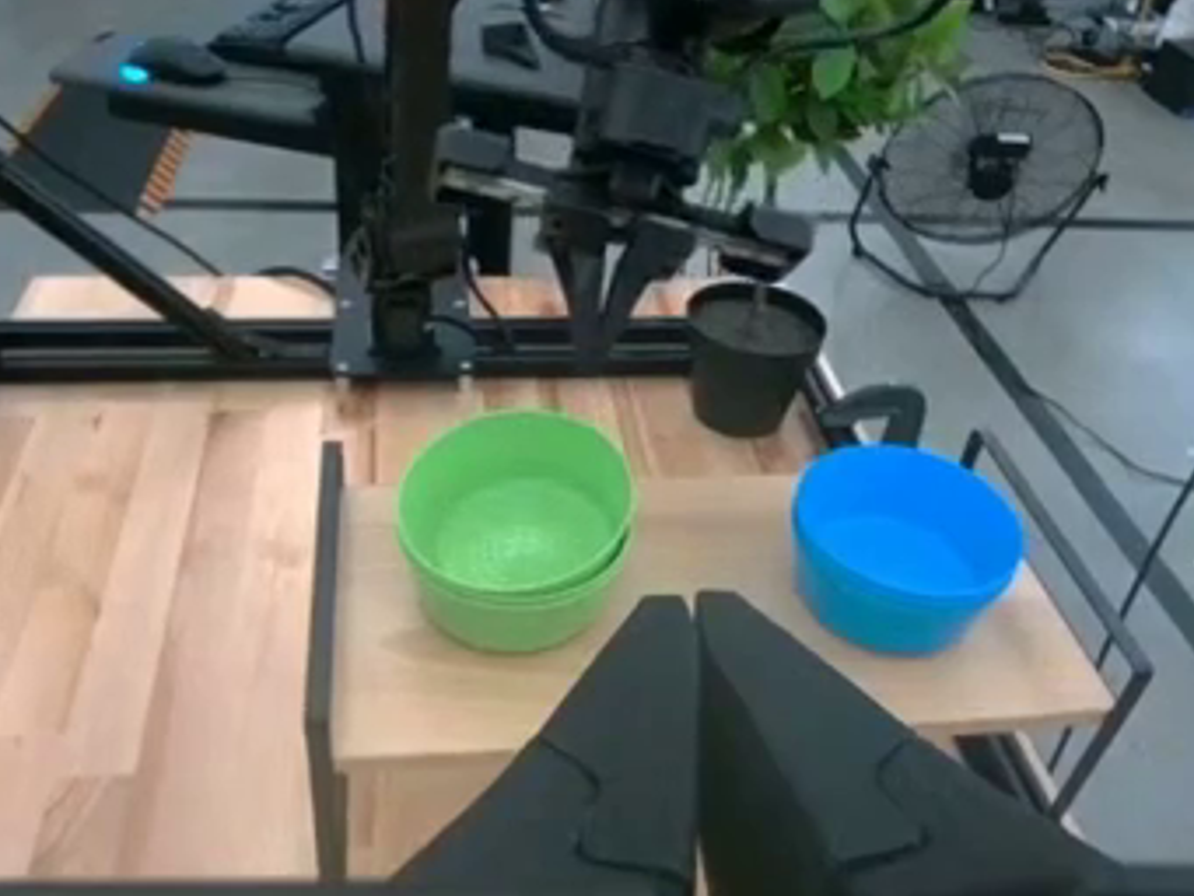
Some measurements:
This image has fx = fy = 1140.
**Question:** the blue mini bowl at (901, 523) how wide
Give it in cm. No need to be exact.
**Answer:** 11 centimetres.

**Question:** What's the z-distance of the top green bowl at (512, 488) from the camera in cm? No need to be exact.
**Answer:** 63 centimetres.

